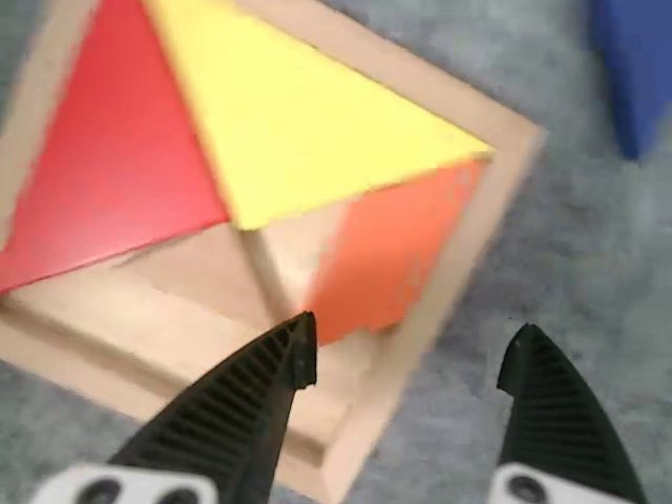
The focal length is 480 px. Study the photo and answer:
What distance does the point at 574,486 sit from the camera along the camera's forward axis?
0.071m

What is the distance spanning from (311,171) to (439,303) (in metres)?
0.051

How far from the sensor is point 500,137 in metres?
0.127

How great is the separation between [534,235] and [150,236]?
10.9cm

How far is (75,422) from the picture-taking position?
0.145 m

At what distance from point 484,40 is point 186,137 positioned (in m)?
0.085

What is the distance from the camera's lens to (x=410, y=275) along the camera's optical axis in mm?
134

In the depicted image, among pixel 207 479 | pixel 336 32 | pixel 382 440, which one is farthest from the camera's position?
pixel 382 440

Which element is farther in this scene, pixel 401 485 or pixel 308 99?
pixel 401 485

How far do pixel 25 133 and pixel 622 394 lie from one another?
0.613 feet

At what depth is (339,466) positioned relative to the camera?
0.141 meters

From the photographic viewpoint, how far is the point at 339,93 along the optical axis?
125mm

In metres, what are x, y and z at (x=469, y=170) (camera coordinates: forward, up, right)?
(0.128, 0.020, 0.037)

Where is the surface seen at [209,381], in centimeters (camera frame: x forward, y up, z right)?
(9.7, -2.7, -2.5)

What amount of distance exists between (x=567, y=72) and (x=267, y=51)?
0.082m

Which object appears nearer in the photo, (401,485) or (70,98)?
(70,98)

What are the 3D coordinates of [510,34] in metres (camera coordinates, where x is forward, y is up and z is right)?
(0.131, 0.058, 0.049)

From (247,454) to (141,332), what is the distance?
71 millimetres

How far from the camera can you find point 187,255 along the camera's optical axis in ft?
0.432

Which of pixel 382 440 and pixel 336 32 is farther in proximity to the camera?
pixel 382 440

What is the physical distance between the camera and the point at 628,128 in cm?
12.8

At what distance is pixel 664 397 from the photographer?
14.6 centimetres

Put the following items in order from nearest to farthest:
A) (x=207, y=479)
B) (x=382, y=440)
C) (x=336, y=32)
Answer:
(x=207, y=479), (x=336, y=32), (x=382, y=440)
